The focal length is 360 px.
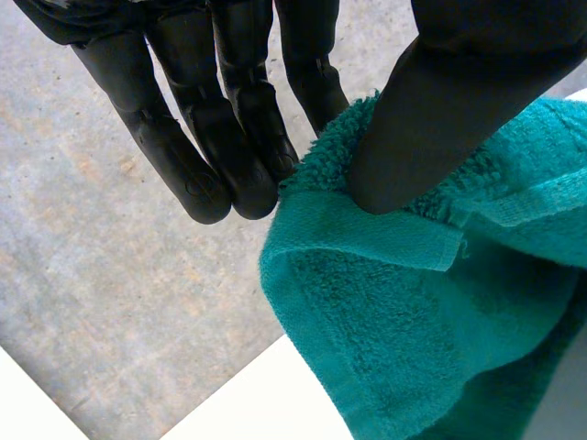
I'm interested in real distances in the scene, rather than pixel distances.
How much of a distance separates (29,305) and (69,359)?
10.8cm

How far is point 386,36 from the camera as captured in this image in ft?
2.16

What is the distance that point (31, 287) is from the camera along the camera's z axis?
0.57 m

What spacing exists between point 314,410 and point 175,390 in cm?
30.8

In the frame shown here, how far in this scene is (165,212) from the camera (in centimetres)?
61.8

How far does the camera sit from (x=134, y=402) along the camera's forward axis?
2.013ft

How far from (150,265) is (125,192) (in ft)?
0.42

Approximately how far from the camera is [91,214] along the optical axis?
588mm

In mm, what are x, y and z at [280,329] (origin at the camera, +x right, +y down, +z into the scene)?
(-27, 201, 679)

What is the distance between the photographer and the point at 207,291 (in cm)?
64.3

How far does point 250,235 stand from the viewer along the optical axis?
2.166 feet

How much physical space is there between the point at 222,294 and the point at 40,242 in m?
0.30

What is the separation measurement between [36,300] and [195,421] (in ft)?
1.07

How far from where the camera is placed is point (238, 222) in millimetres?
653

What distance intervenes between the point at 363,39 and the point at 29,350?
0.77 meters

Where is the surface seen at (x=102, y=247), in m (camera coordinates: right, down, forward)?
(-0.319, 0.040, 0.594)

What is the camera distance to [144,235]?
0.61 meters

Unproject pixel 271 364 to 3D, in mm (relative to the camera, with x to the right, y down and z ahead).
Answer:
(-38, 240, 609)
